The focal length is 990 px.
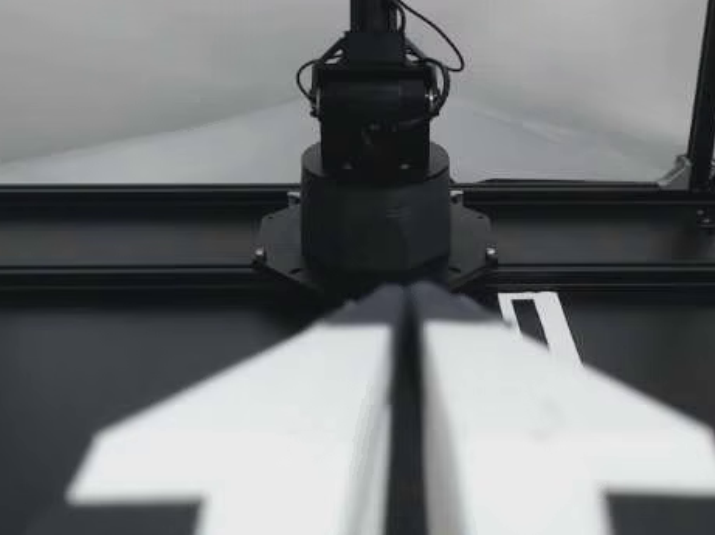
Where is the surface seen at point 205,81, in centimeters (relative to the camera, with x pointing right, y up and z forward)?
(-15.5, 19.1, 101.7)

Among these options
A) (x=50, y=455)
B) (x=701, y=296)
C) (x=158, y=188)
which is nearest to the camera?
(x=50, y=455)

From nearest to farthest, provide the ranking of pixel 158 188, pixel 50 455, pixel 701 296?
1. pixel 50 455
2. pixel 701 296
3. pixel 158 188

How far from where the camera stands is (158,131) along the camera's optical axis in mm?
1026

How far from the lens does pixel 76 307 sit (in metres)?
0.745

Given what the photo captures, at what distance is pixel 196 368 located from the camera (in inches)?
26.53

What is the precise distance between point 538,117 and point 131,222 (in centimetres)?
42.1

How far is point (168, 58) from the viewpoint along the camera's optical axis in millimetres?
993

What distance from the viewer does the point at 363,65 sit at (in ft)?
1.933

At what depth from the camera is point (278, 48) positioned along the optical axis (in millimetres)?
1015

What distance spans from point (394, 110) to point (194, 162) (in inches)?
17.18

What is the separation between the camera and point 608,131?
97.5 cm

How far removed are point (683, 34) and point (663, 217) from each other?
181 mm

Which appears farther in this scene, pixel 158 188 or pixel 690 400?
pixel 158 188

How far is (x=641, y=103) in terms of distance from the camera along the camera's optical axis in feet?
3.105

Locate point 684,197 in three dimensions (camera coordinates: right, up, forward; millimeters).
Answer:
(292, 62, 872)

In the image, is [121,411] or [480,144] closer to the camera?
[121,411]

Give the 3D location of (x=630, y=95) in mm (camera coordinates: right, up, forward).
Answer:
(265, 168, 949)

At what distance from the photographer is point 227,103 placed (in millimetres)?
1035

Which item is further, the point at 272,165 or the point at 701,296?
the point at 272,165

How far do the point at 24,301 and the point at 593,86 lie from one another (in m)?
0.563

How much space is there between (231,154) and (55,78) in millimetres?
184

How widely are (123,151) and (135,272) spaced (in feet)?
0.942
